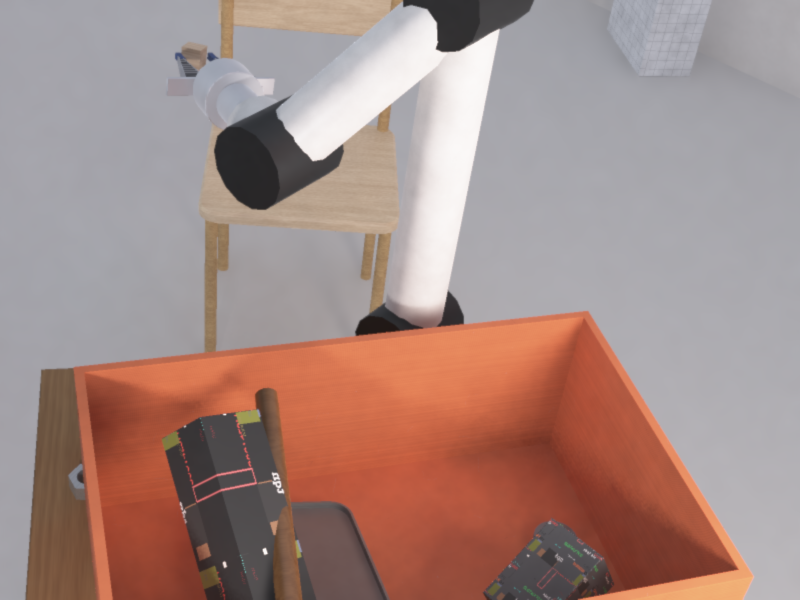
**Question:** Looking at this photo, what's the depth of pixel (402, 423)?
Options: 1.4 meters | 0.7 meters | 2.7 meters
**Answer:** 1.4 meters

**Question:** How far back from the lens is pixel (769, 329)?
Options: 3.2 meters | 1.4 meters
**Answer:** 3.2 meters

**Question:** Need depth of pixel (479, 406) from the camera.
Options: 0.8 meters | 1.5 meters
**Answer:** 1.5 meters

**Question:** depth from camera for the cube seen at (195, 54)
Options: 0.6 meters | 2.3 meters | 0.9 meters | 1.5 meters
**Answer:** 1.5 meters

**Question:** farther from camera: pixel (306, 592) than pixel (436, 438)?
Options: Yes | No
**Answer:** No

